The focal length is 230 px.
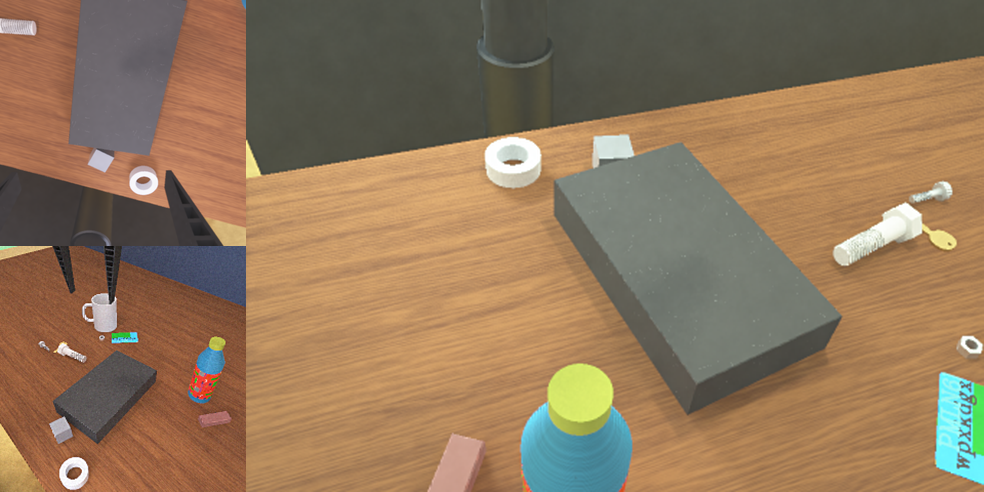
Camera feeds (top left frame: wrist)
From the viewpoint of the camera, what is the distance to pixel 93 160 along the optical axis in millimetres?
389

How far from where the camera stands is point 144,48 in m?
0.310

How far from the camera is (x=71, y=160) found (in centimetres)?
42.8

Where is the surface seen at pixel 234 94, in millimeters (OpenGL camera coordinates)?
(186, 47, -384)

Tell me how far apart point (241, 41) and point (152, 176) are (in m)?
0.265

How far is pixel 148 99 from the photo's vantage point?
33.8cm

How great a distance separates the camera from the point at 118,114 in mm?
347

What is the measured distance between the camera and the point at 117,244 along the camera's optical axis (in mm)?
686

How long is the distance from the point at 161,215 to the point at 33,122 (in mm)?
661

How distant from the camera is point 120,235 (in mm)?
717

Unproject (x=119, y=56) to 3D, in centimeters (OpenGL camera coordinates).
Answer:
(-0.5, 9.3, -31.3)

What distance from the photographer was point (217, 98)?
386 mm

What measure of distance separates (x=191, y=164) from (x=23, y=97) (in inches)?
12.94

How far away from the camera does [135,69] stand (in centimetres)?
32.1

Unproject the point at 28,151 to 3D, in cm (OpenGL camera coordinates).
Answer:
(-17.7, -5.3, -41.9)

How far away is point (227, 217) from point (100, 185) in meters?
0.278
